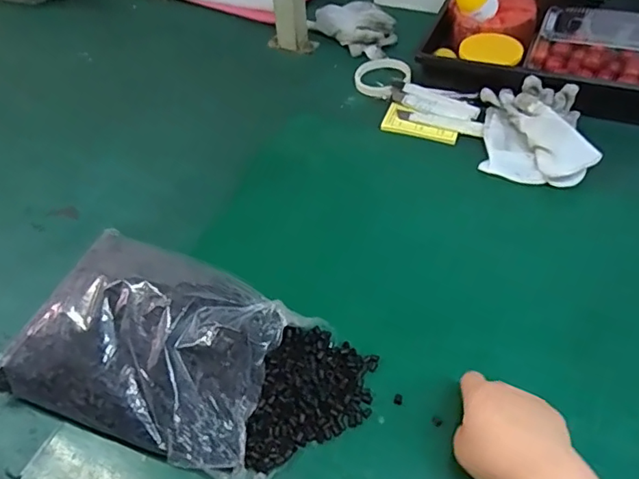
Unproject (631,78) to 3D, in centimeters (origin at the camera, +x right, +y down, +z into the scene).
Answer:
(42.3, -21.9, 73.5)

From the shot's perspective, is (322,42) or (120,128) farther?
(322,42)

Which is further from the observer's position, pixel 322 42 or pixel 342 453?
pixel 322 42

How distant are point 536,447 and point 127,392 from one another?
0.340 meters

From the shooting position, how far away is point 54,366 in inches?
19.78

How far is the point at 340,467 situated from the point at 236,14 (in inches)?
33.92

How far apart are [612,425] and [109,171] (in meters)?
0.667

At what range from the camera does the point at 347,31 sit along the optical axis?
93.2 centimetres

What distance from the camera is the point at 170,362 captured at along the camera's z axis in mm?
461

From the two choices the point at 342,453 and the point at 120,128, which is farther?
the point at 120,128

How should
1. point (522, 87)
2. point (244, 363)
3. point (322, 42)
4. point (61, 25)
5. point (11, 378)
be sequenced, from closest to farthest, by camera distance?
point (244, 363) < point (11, 378) < point (522, 87) < point (322, 42) < point (61, 25)

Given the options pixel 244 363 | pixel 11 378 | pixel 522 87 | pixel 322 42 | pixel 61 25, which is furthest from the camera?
pixel 61 25

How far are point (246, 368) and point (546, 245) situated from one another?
349 millimetres

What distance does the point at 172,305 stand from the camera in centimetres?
48.0

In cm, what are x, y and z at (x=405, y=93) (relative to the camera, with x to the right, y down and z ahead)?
(12.8, -21.8, 80.2)

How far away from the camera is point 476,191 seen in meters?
0.669

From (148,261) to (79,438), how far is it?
18.0 centimetres

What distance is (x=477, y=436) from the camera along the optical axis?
0.408 meters

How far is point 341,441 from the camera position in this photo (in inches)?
18.98

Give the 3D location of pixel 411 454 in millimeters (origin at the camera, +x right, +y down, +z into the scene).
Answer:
(80, 188, 468)

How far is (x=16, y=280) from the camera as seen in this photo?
0.640 metres

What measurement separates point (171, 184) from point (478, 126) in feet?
1.417

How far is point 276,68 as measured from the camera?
90.5 centimetres
